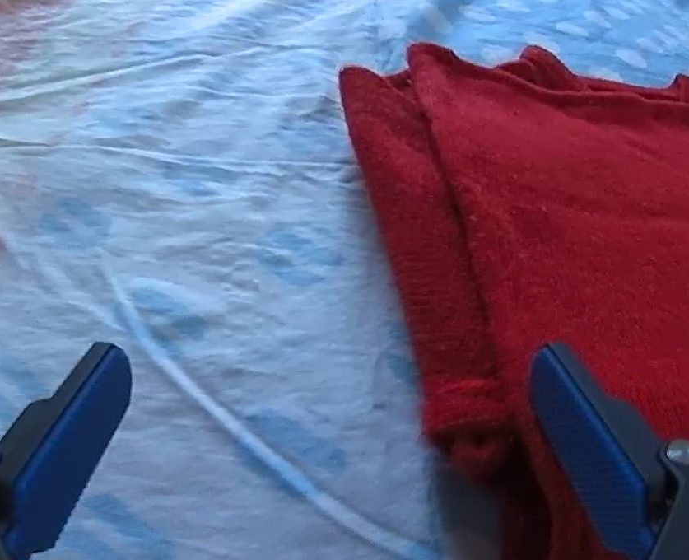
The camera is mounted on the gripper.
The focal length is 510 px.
Q: Could you check which is nearer to the camera, the surface at (77, 559) or the surface at (13, 269)? Return JSON.
A: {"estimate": "surface at (77, 559)"}
Q: distance camera the surface at (58, 151)
I need it in millimetres. A rough figure will do. Return JSON.
A: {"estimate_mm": 190}
Q: How far back from the lens is the surface at (379, 437) (millimetres)? A rough figure will do. Return JSON.
A: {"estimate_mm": 138}
Q: Verify: the surface at (62, 203) has smaller depth from the camera than the surface at (402, 482). Return JSON.
A: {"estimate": false}
